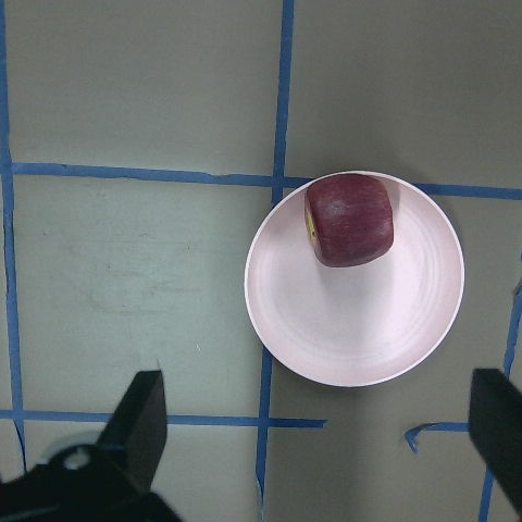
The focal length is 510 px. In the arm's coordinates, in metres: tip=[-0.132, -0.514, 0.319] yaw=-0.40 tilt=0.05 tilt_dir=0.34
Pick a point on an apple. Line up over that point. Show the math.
Apple: at (349, 223)
Going straight down, the gripper lands at: (286, 244)
Error right in the image ≈ 0.046 m
Error up in the image ≈ 0.025 m
Image right, in the arm's axes = (cos(yaw), sin(yaw)) = (cos(-0.40), sin(-0.40)) = (0.921, -0.389)
Image up, in the arm's axes = (-sin(yaw), cos(yaw)) = (0.389, 0.921)
Move = error right · image right + error up · image up = 0.046 · (0.921, -0.389) + 0.025 · (0.389, 0.921) = (0.052, 0.005) m
New position = tip + move = (-0.132, -0.514) + (0.052, 0.005) = (-0.080, -0.509) m
Distance to move = √(0.052² + 0.005²) = 0.052 m
Lined up already (within 0.02 m)? 0.052 ≥ 0.02, so no
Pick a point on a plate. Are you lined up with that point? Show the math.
Plate: at (356, 325)
Going straight down, the gripper lands at: (286, 244)
Error right in the image ≈ 0.065 m
Error up in the image ≈ -0.081 m
Image right, in the arm's axes = (cos(yaw), sin(yaw)) = (cos(-0.40), sin(-0.40)) = (0.921, -0.389)
Image up, in the arm's axes = (-sin(yaw), cos(yaw)) = (0.389, 0.921)
Move = error right · image right + error up · image up = 0.065 · (0.921, -0.389) + (-0.081) · (0.389, 0.921) = (0.028, -0.100) m
New position = tip + move = (-0.132, -0.514) + (0.028, -0.100) = (-0.104, -0.614) m
Distance to move = √(0.028² + (-0.100)²) = 0.104 m
Lined up (within 0.02 m)? 0.104 ≥ 0.02, so no
